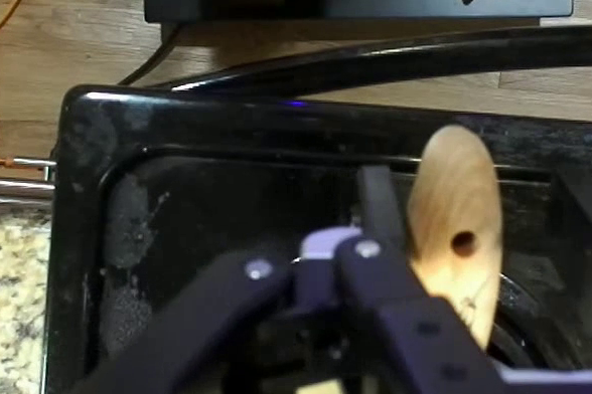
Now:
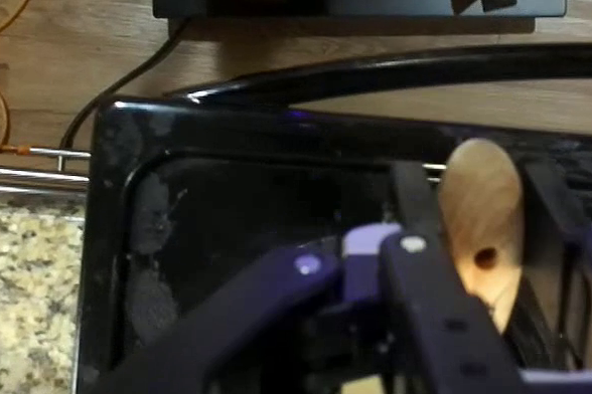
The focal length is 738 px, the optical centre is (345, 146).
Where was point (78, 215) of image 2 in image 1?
[47, 225]
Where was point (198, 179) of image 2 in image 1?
[182, 181]
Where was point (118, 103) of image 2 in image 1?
[89, 94]
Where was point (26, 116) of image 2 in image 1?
[14, 127]
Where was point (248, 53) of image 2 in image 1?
[243, 59]
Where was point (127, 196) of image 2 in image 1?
[100, 201]
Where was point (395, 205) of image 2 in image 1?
on the gripper
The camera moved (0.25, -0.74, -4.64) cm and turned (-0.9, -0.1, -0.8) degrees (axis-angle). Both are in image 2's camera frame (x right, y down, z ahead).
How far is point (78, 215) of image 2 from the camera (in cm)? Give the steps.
Same point in image 1: (47, 225)
Lens distortion: small
Without the rotation = (47, 225) rotated by (0.9, 0.1, 0.8) degrees = (48, 209)
Shift in x = 48 - 78 = -30 px
Pixels from centre = 48 - 345 = -297 px
Depth = (focal length × move right - pixels from centre × move ahead) / shift = (738 × 0.25 - (-297) × (-4.64)) / (-30) = (184.5 - 1378.08) / (-30) = -1193.58 / (-30) = 39.8 cm
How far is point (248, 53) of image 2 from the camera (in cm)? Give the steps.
Same point in image 1: (243, 59)
Lens distortion: small
Without the rotation = (243, 59) rotated by (0.9, 0.1, 0.8) degrees = (245, 46)
Shift in y = 46 - 53 = -7 px, too small to triangulate
Depth by eye ≈ 125.0 cm
